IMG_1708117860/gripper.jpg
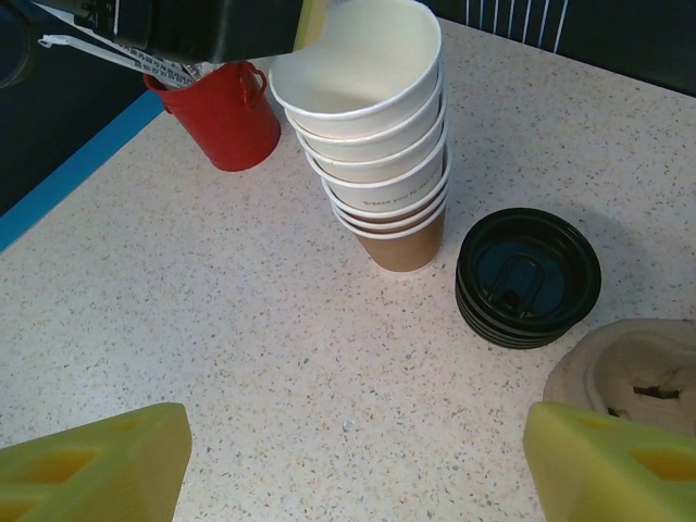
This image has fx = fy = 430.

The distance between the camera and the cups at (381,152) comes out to 21.8cm.
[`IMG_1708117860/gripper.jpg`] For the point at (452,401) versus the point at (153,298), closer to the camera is the point at (452,401).
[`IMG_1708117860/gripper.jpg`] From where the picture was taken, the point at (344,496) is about 30.4cm away.
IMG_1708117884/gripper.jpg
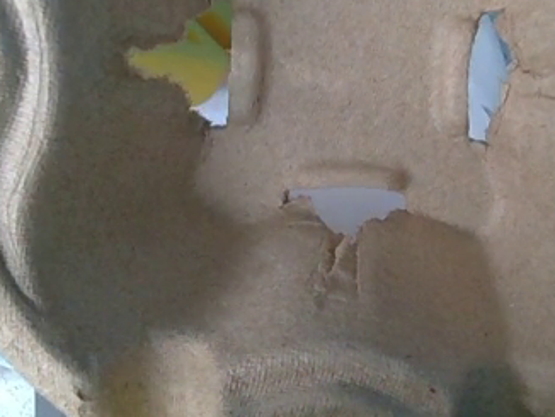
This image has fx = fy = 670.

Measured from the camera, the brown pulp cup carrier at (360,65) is 11.7cm away.
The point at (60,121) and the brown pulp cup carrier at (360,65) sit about 5.3cm from each other.
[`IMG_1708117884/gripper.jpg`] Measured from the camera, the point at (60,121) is 8.9cm away.
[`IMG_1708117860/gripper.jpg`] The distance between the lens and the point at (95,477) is 6.2cm.
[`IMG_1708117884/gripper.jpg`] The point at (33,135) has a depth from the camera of 8.7cm.
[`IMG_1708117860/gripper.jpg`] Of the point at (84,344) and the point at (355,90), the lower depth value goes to the point at (355,90).
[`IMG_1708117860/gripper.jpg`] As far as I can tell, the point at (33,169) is 55.7cm from the camera.
